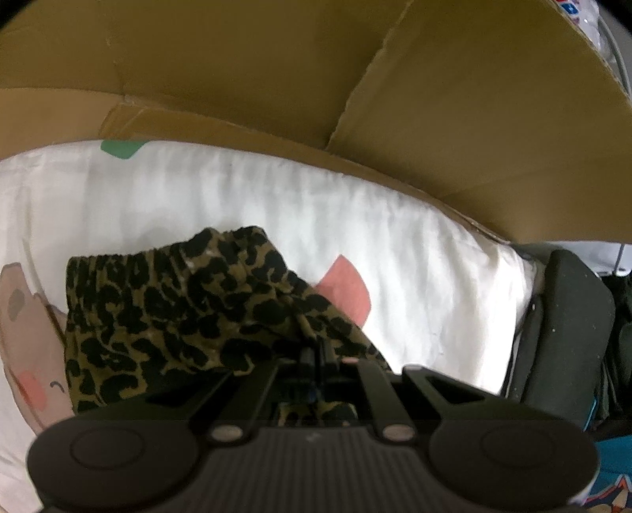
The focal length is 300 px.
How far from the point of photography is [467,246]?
223 mm

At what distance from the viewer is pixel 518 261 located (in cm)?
24.7

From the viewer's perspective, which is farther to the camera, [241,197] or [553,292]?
[553,292]

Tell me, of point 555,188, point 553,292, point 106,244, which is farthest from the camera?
point 553,292

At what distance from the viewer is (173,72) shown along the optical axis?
15.5 cm

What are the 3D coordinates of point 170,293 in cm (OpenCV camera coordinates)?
(-7.8, 0.5, 14.8)

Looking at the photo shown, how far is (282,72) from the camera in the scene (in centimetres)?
14.7

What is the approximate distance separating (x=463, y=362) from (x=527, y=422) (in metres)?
0.190

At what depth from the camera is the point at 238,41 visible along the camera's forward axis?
0.126 meters

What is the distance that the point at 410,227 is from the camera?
214 mm

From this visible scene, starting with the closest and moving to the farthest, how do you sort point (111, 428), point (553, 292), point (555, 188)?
point (111, 428)
point (555, 188)
point (553, 292)

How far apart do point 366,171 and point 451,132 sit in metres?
0.092

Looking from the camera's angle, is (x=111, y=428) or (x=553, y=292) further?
(x=553, y=292)

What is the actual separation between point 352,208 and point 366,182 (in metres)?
0.027

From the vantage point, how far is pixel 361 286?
0.207 meters

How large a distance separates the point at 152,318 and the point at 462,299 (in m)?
0.228

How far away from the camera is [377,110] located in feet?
0.491

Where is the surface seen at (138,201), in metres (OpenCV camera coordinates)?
(-0.126, -0.059, 0.178)

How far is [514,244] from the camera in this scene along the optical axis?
0.819ft

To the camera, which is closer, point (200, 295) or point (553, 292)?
point (200, 295)

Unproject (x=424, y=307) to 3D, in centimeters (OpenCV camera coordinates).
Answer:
(8.5, 1.9, 21.6)

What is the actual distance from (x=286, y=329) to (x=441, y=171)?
6.03 inches

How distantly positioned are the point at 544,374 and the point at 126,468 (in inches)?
13.68
